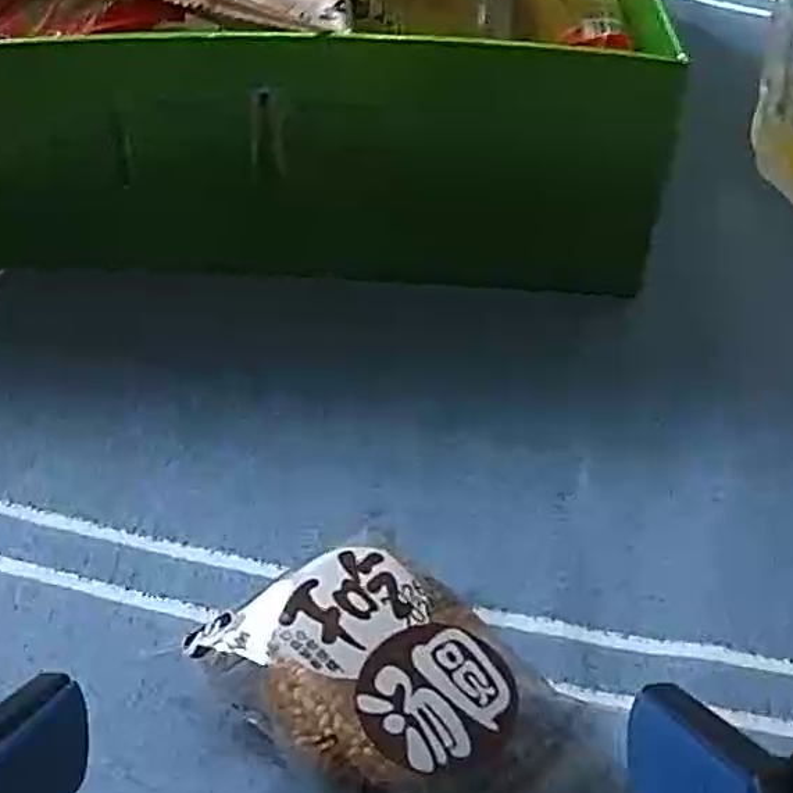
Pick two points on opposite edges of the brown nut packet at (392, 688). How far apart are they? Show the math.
Physical size: about 3.7 cm
Opposite edges: (313, 767), (473, 610)
Size in pixels = sqrt((473 - 313)^2 + (767 - 610)^2) = 224 px
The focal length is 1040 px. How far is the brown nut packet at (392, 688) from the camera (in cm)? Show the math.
Depth = focal length * physical size / size in pixels = 1040 * 3.7 / 224 = 17.2 cm
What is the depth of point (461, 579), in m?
0.202
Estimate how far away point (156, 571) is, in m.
0.202
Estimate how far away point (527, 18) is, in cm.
27.5
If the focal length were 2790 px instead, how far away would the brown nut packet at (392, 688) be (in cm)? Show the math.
Depth = focal length * physical size / size in pixels = 2790 * 3.7 / 224 = 46.1 cm
